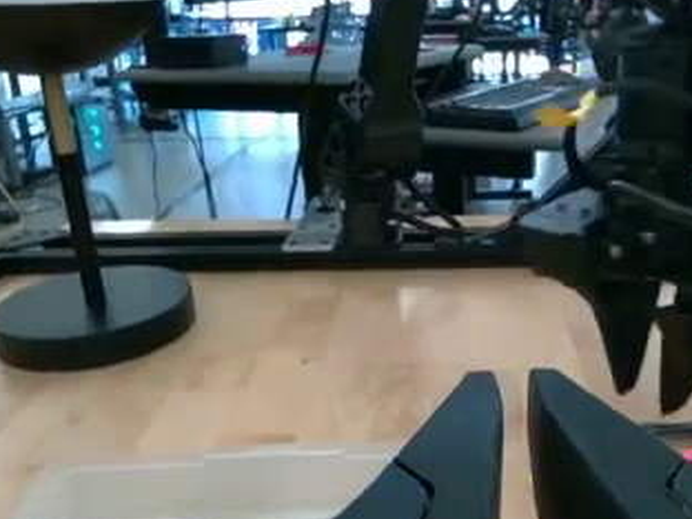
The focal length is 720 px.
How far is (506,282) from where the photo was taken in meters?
0.67

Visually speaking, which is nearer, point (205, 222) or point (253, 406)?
point (253, 406)

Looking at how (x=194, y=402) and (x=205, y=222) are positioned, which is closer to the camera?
(x=194, y=402)

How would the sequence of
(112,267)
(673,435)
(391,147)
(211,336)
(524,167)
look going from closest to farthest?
(673,435) < (211,336) < (391,147) < (112,267) < (524,167)

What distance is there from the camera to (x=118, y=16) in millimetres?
508

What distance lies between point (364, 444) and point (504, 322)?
0.660 feet

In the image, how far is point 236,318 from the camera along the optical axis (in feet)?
2.07

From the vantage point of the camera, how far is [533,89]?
1.19 metres

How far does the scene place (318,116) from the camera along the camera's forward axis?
1147mm

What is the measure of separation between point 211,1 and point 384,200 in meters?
0.62

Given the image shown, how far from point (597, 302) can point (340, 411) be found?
18.1cm

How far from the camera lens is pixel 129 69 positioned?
1329 millimetres

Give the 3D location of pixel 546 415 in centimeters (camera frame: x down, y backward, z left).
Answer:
(2.0, -8.8, -2.5)

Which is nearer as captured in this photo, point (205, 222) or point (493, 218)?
point (493, 218)

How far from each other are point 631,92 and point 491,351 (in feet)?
0.80

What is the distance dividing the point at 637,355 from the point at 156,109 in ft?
3.52

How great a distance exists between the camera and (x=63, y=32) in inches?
19.44

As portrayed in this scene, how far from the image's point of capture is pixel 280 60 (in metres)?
1.31

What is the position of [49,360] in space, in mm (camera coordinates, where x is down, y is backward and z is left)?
(75, -559, 215)

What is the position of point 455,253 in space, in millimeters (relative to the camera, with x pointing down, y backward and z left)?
(-6, -710, -111)

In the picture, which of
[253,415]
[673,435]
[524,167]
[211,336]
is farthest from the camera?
[524,167]

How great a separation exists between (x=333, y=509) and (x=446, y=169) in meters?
0.74

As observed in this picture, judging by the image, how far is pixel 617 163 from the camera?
36.9 cm
